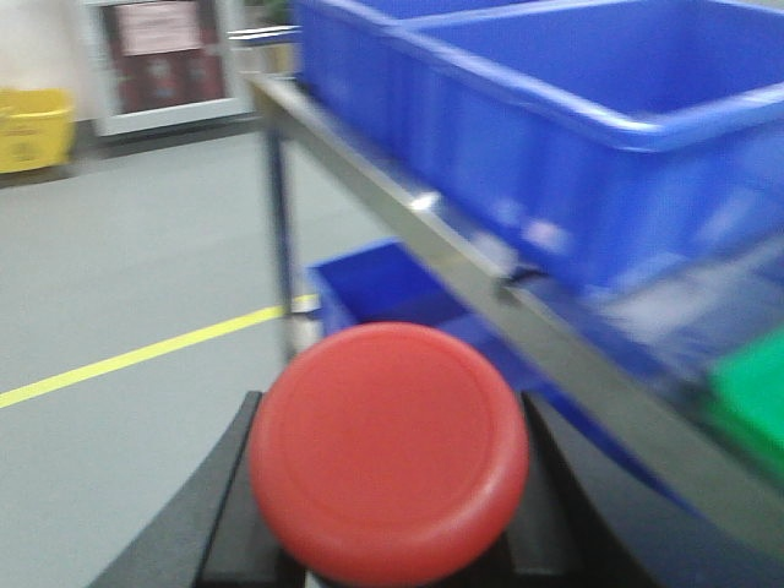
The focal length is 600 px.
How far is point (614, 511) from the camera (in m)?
0.081
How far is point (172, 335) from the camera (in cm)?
182.7
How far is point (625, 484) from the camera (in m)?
0.089
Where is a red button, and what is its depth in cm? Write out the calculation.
Location: (390, 451)
Endpoints: (249, 455), (528, 455)
Apparent size = 528 - 249 = 279 px
Real size ≈ 4.0 cm
Depth = focal length · real size / apparent size = 600 · 4.0 / 279 = 8.6 cm
